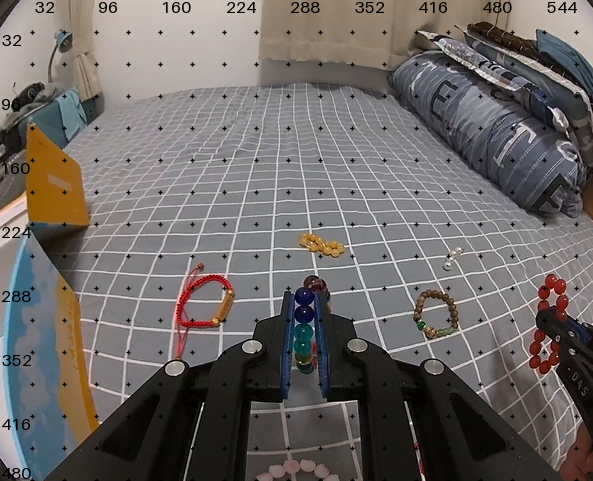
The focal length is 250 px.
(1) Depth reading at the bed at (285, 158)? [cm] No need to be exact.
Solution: 52
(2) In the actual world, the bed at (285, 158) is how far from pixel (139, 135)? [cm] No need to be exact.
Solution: 54
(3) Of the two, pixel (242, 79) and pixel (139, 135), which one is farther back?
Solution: pixel (242, 79)
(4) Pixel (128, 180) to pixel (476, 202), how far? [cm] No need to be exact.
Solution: 76
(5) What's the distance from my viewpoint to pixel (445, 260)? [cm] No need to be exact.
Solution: 29
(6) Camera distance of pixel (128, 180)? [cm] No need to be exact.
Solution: 45
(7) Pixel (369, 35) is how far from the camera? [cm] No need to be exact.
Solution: 69
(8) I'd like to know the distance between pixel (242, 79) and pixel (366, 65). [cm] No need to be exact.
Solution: 53
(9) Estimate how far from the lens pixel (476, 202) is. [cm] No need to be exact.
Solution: 42
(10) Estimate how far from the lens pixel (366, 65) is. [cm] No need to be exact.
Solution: 77
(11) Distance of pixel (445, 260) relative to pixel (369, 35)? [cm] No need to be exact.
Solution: 92
